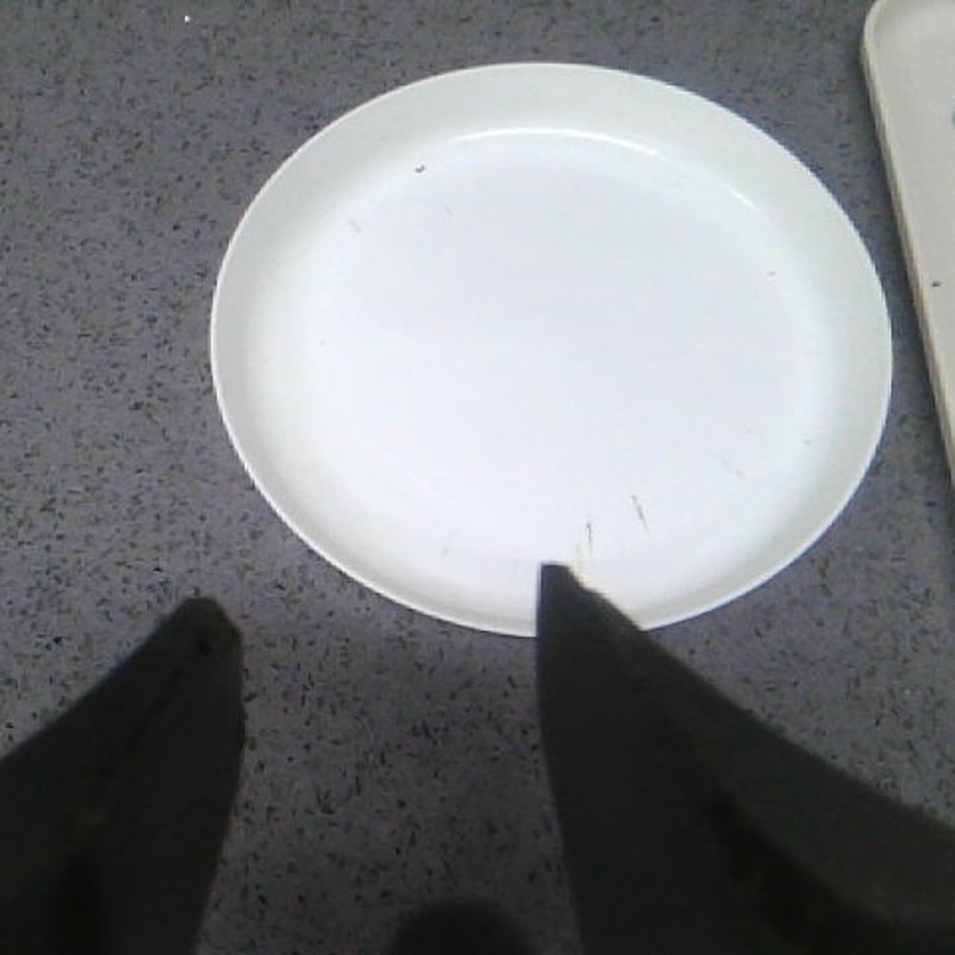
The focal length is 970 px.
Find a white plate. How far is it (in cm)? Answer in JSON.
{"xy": [542, 313], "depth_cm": 29.3}
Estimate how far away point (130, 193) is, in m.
0.324
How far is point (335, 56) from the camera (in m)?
0.349
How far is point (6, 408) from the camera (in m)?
0.289
